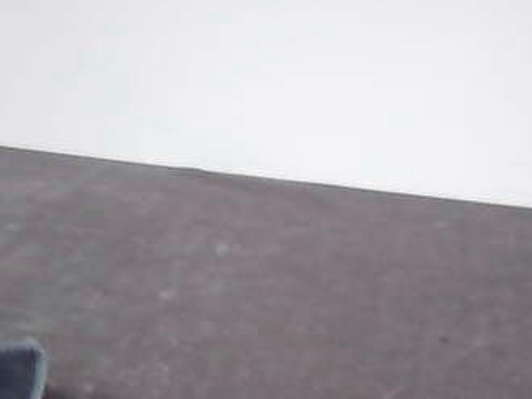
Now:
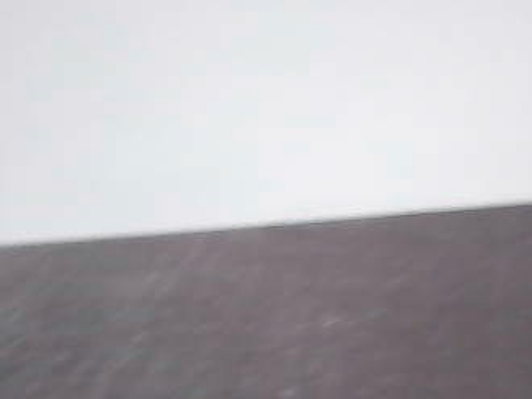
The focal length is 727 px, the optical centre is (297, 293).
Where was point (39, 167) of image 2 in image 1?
out of view
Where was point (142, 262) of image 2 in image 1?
[33, 172]
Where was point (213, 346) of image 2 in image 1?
[93, 246]
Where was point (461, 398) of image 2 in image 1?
[345, 324]
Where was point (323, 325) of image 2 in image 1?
[215, 249]
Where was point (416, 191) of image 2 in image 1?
[331, 163]
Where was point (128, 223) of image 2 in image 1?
[26, 136]
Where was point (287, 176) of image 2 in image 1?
[206, 120]
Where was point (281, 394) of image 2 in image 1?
[157, 294]
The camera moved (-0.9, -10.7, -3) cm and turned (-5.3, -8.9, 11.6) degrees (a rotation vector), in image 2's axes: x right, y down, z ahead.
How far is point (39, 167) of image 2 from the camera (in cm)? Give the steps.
Match in image 1: out of view, so can't triangulate
Depth ≈ 78.8 cm
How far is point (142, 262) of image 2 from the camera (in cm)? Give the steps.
Match in image 1: (33, 172)
Lens distortion: small
Corrected for the turn = (33, 172) rotated by (5.3, 8.9, -11.6) degrees = (126, 152)
Disparity in y = 152 − 262 = -110 px
Pixels from centre = 152 − 293 = -141 px
Depth = (focal length × move down − pixels from centre × move ahead) / disparity = (727 × (-10.7) − (-141) × (-3)) / (-110) = (-7778.9 − 423) / (-110) = -8201.9 / (-110) = 74.6 cm
